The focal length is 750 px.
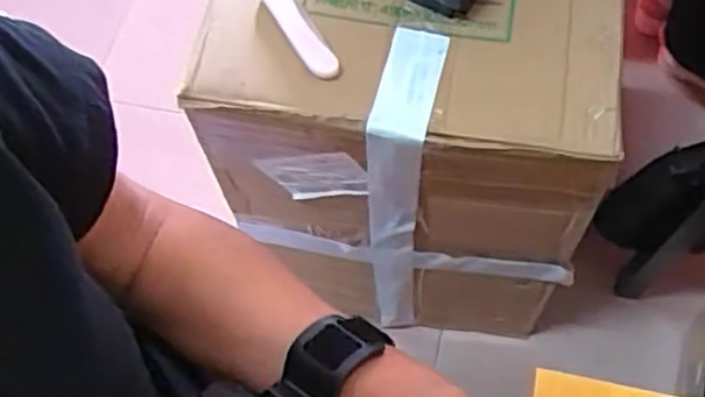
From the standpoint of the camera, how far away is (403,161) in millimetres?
581

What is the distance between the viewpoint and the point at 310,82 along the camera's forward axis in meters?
0.566

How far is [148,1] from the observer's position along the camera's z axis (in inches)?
50.36

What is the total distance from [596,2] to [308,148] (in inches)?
10.21

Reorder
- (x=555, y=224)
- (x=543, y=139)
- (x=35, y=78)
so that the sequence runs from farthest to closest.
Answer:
(x=555, y=224) > (x=543, y=139) > (x=35, y=78)

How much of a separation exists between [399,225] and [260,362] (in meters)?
0.353

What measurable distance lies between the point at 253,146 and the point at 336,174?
72 millimetres

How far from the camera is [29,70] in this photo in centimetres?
30.7

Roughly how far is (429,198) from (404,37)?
0.139 meters

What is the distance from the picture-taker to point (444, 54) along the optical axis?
1.877 ft

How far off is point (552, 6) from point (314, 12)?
0.191 meters

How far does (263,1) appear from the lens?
59.1 cm

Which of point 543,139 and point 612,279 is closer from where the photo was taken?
point 543,139

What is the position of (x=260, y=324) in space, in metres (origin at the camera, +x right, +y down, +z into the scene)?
(-0.045, 0.062, 0.369)

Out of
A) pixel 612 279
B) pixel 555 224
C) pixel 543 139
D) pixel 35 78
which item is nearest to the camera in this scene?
pixel 35 78

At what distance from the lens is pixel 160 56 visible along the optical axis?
1.287 m

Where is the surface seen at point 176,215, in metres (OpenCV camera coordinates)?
(-0.092, 0.009, 0.401)

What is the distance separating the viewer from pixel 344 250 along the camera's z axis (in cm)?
76.6

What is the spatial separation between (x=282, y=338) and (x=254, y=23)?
310 millimetres

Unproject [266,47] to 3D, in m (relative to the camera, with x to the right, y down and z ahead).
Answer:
(-0.067, -0.118, 0.588)

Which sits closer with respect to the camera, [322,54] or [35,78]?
[35,78]

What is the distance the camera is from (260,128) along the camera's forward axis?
0.590 m

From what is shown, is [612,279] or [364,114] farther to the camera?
[612,279]
